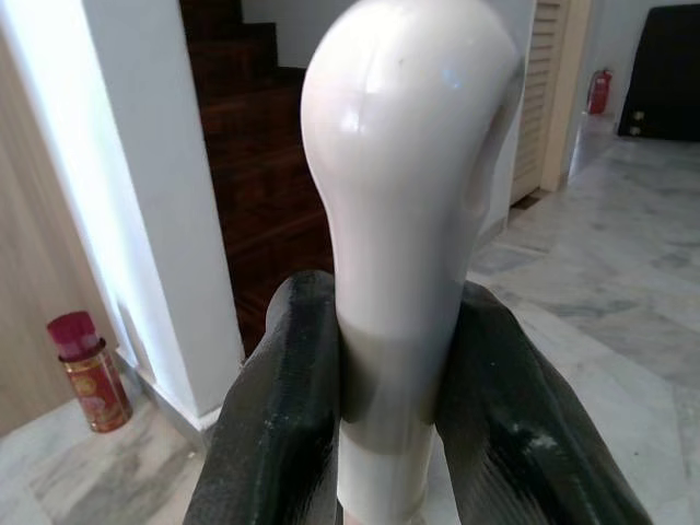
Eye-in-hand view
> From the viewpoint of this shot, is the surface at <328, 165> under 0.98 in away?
no
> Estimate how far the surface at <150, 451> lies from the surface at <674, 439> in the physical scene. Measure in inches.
47.1 in
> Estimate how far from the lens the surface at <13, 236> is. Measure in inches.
38.3 in
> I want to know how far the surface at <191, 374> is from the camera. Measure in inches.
36.5 in
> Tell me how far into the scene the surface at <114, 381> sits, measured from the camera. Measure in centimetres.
105.5 cm
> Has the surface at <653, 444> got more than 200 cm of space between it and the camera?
no
